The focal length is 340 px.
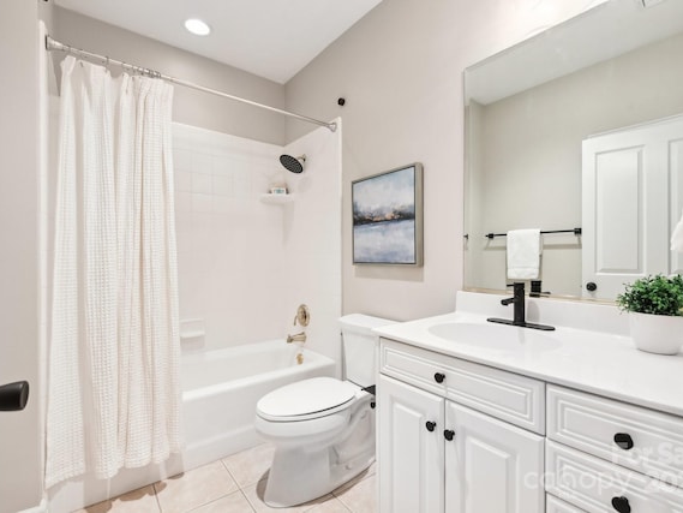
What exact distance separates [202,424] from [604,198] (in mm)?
2126

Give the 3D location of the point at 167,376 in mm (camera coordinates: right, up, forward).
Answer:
(-870, -602, 1731)

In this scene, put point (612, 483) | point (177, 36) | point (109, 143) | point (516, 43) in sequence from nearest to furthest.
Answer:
point (612, 483) < point (516, 43) < point (109, 143) < point (177, 36)

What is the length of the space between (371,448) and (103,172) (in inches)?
76.5

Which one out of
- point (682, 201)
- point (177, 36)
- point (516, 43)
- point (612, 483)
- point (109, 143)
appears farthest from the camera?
point (177, 36)

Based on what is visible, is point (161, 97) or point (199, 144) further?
point (199, 144)

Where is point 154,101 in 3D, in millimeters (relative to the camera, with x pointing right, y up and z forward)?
(-957, 795, 1770)

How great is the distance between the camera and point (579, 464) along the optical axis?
0.73 meters

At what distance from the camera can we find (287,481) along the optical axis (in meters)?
1.56

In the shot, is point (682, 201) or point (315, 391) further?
point (315, 391)

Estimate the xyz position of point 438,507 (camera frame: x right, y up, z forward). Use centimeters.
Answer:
(30, -76, 102)

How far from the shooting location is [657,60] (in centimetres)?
105

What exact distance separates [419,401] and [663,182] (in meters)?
1.03

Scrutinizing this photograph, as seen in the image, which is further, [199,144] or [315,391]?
[199,144]

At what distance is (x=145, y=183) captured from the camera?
67.4 inches

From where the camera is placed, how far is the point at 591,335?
1.11 metres

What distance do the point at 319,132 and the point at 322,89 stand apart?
0.30m

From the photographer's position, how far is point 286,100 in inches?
112

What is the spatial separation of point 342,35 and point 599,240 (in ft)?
6.35

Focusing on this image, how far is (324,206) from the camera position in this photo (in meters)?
2.38

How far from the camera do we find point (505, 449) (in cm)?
86

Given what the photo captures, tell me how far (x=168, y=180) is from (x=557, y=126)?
5.87 feet

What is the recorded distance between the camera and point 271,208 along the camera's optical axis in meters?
2.80
